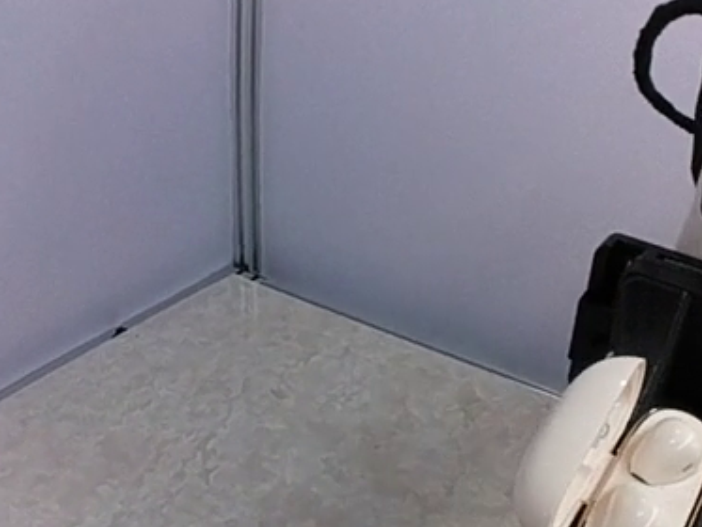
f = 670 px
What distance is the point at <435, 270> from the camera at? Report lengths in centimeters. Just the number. 84.6
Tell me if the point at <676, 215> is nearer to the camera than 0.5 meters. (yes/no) no
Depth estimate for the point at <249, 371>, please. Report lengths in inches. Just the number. 29.2
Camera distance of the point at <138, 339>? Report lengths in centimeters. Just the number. 79.0
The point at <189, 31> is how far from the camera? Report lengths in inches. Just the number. 31.7
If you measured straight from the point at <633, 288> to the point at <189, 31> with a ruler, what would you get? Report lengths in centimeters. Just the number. 74.7
